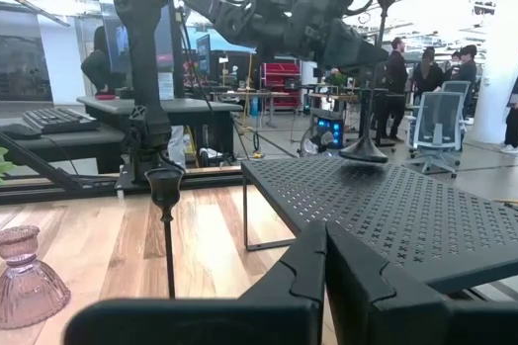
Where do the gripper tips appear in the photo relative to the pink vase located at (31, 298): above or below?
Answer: Above.
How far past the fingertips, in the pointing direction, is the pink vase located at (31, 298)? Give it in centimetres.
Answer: 17.4 centimetres.
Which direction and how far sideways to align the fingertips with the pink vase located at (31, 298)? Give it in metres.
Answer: Left 0.286 metres.
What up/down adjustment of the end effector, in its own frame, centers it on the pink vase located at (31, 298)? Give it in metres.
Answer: Down 0.178 metres.
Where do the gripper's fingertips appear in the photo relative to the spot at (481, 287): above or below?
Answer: Above.
